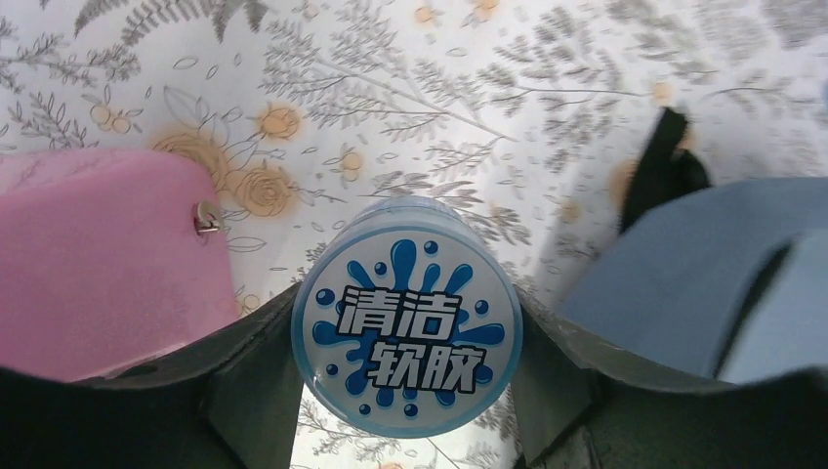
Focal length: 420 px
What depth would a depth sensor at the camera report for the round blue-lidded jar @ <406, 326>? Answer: 4.4 inches
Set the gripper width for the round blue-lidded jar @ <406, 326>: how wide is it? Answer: 2.4 inches
